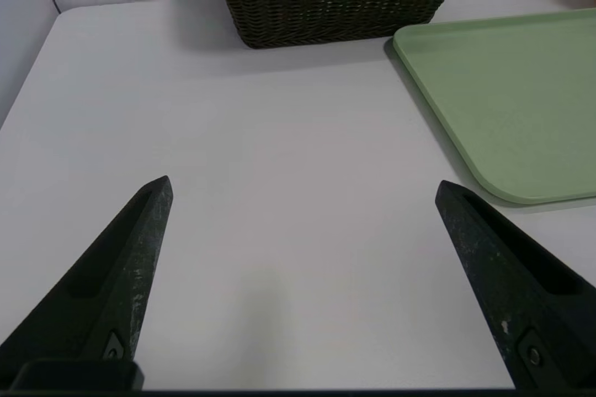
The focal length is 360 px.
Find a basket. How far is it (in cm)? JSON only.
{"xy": [274, 22], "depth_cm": 38.9}
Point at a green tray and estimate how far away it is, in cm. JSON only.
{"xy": [522, 76], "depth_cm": 37.3}
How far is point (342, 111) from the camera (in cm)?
35.1
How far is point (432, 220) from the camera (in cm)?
27.1
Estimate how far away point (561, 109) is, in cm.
34.0
